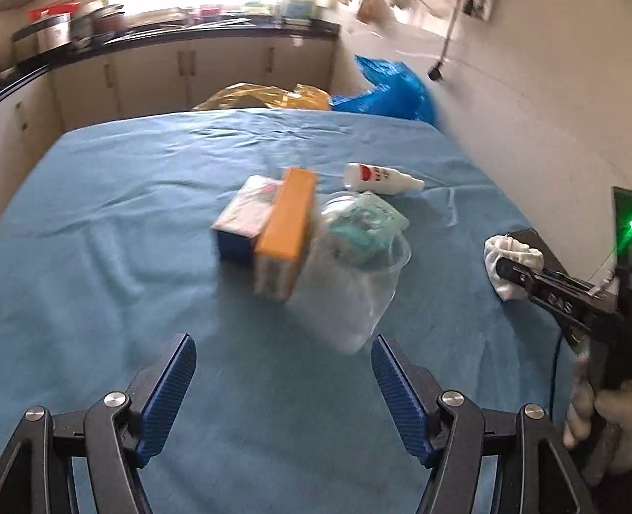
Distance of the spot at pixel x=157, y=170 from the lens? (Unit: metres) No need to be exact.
0.30
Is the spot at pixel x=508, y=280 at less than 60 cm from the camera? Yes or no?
Yes
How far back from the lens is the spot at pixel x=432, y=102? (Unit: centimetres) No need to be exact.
70
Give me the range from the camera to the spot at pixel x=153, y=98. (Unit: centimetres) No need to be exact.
115
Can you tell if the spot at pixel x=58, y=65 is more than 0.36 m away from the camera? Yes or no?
Yes
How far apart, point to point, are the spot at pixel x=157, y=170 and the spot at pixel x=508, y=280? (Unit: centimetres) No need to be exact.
38
